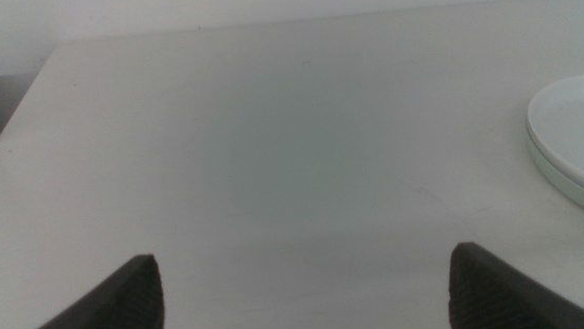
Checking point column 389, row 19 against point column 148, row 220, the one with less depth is point column 148, row 220.
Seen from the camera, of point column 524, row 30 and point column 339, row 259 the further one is point column 524, row 30.
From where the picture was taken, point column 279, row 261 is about 291 millimetres away.
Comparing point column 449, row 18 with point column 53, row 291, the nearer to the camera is point column 53, row 291.
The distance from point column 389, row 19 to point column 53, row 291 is 509 millimetres.
